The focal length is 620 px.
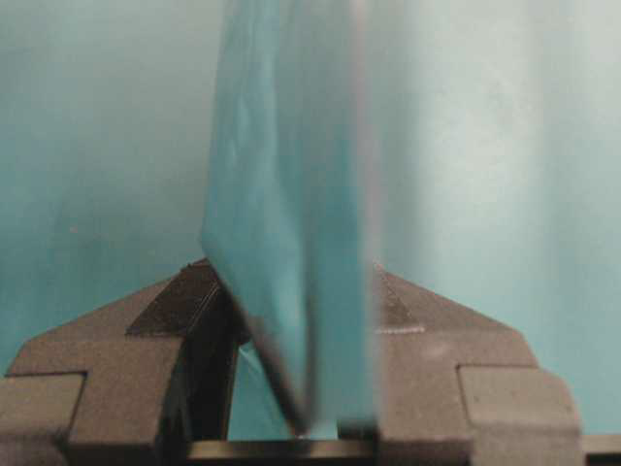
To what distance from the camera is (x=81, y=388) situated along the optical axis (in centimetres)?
7.6

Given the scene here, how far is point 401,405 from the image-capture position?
7.4 centimetres

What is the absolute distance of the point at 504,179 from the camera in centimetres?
18.7

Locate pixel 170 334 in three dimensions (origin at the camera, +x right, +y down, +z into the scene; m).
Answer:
(-0.018, 0.015, 0.086)

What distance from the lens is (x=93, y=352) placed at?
0.081 meters

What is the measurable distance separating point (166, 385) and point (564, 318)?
132 millimetres

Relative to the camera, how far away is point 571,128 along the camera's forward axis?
0.636ft

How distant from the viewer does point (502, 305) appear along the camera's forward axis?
0.172 meters

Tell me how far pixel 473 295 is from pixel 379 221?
3.3 cm

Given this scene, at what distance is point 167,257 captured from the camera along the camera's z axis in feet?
0.568

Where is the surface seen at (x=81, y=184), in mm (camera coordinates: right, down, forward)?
(-64, -13, 181)

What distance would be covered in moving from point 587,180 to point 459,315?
0.116m

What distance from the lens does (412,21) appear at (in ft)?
0.681

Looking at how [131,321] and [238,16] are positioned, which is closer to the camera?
[131,321]

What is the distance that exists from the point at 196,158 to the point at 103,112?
0.034m

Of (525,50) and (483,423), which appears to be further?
(525,50)

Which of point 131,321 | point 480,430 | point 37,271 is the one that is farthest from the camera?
point 37,271

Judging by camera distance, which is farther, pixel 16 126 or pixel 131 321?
pixel 16 126

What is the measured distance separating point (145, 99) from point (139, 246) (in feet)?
0.160

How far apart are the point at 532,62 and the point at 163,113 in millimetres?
121

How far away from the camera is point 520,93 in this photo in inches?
7.80

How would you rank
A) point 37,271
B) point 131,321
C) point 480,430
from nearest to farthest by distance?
point 480,430 < point 131,321 < point 37,271

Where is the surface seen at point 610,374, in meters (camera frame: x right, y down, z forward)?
(0.084, 0.039, 0.166)
